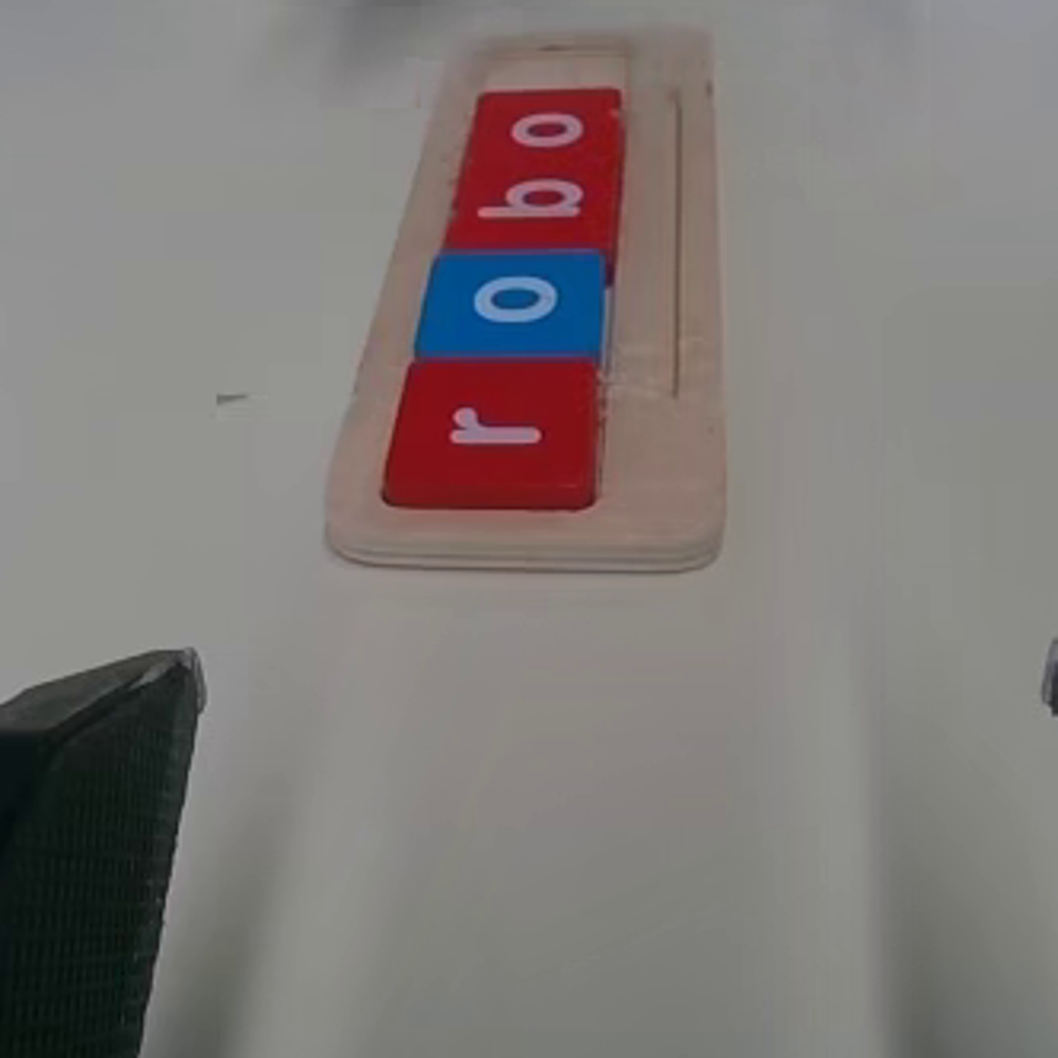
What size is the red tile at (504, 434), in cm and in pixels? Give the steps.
True span ≈ 3.1 cm
Endpoints: (393, 434), (597, 434)
Apparent span = 597 - 393 = 204 px
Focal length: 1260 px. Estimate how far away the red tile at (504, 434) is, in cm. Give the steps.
Depth = focal length · true span / apparent span = 1260 · 3.1 / 204 = 19.1 cm
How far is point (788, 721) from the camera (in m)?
0.161
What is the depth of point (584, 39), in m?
0.280
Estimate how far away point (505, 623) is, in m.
0.174
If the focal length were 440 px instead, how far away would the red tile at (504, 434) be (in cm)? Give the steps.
Depth = focal length · true span / apparent span = 440 · 3.1 / 204 = 6.7 cm
